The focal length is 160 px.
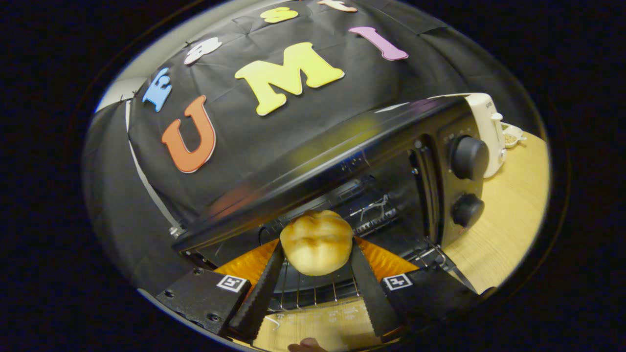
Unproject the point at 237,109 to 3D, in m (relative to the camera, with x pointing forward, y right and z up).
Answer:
(0.468, -0.284, 0.300)

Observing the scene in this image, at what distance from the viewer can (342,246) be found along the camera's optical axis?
0.394ft

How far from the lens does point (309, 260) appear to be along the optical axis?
112 mm

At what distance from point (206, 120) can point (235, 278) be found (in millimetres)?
652

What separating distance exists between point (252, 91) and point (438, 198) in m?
0.629

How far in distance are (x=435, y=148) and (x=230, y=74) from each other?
2.447 feet

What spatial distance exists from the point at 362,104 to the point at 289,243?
51.1 centimetres

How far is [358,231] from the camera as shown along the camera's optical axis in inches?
8.46

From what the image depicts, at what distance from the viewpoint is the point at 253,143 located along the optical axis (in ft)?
1.612

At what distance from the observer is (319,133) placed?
1.573ft

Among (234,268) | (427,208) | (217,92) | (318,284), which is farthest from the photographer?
(217,92)

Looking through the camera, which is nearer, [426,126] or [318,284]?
[426,126]

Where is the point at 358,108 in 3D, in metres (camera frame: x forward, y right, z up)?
(0.455, 0.136, 0.276)

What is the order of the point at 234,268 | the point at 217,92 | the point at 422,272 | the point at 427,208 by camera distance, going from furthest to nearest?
the point at 217,92
the point at 427,208
the point at 234,268
the point at 422,272

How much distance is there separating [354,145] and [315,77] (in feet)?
1.756

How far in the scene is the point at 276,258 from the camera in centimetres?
10.9

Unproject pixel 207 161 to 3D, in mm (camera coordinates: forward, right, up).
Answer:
(497, -412, 93)

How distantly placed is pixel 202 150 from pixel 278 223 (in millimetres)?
460

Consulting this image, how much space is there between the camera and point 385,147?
0.074 metres

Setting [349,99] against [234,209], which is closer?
[234,209]

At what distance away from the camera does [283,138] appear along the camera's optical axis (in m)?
0.487

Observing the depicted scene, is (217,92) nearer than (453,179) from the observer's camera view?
No

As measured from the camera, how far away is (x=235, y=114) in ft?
1.545
